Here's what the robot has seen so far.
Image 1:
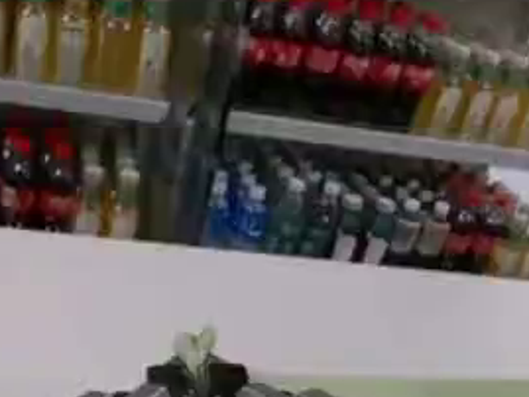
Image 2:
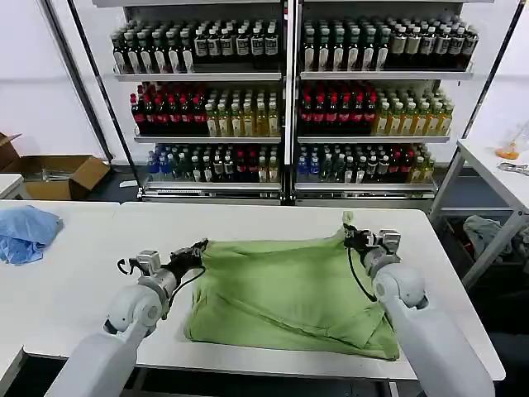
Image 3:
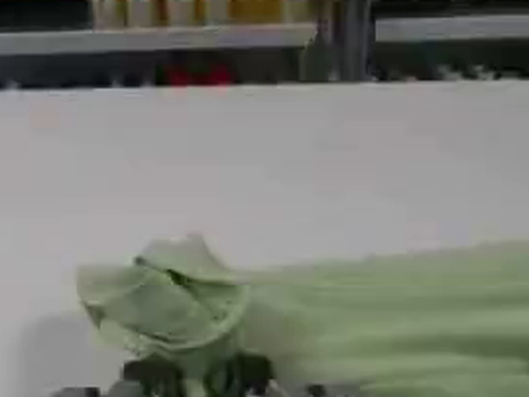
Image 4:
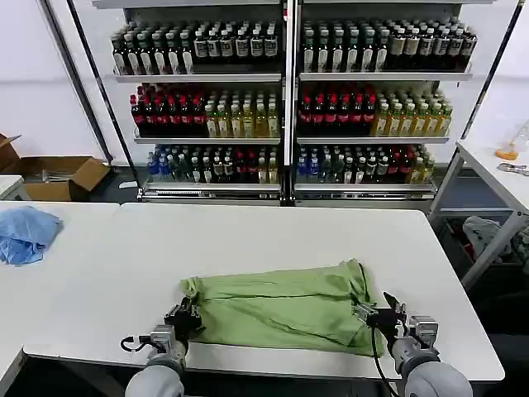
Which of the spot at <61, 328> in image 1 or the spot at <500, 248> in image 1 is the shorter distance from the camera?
Between the spot at <61, 328> in image 1 and the spot at <500, 248> in image 1, the lens is nearest to the spot at <61, 328> in image 1.
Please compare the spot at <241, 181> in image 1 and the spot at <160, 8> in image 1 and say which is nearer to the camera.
From the camera's viewpoint, the closer of the spot at <241, 181> in image 1 and the spot at <160, 8> in image 1 is the spot at <160, 8> in image 1.
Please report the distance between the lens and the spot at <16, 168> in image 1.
The camera is separated from the spot at <16, 168> in image 1 by 113.1 cm.
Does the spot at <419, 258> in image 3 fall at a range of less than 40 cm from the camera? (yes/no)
yes
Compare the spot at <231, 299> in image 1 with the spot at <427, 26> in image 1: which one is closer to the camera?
The spot at <231, 299> in image 1 and the spot at <427, 26> in image 1 differ in depth, and the closer of them is the spot at <231, 299> in image 1.
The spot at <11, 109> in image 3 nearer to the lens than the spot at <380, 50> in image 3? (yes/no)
yes
